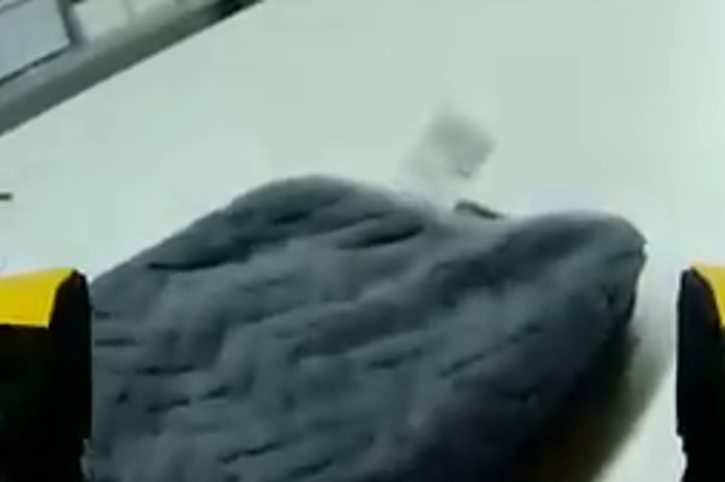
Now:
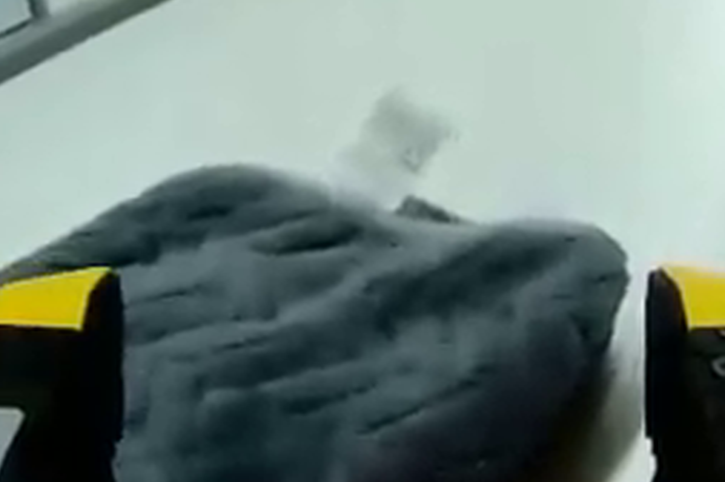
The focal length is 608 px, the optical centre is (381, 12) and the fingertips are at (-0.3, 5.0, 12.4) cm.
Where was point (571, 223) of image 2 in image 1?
[598, 213]
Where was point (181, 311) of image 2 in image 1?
[272, 298]
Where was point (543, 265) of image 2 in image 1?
[573, 246]
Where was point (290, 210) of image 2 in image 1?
[362, 213]
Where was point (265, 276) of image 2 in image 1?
[344, 267]
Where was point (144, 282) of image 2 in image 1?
[237, 276]
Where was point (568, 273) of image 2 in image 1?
[594, 252]
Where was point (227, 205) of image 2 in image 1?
[308, 210]
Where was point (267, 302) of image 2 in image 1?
[350, 286]
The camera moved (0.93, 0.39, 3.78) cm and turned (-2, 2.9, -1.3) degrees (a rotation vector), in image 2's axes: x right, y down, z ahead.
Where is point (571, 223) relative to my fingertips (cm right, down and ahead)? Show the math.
Match in image 1: (598, 213)
Lens distortion: too large to triangulate
Depth ≈ 15.4 cm
Right of the camera ≈ 5.2 cm
Down from the camera ≈ 5.8 cm
Offset = (right, down, depth) - fingertips = (5.2, 5.8, 15.4) - (-0.3, 5.0, 12.4) = (5.5, 0.8, 3.0) cm
Between the fingers? no
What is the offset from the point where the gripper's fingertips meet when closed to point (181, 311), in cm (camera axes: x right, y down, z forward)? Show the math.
Match in image 1: (272, 298)
Lens distortion: too large to triangulate
Depth ≈ 15.2 cm
Right of the camera ≈ -5.7 cm
Down from the camera ≈ 8.5 cm
Offset = (right, down, depth) - fingertips = (-5.7, 8.5, 15.2) - (-0.3, 5.0, 12.4) = (-5.4, 3.5, 2.8) cm
Between the fingers? no
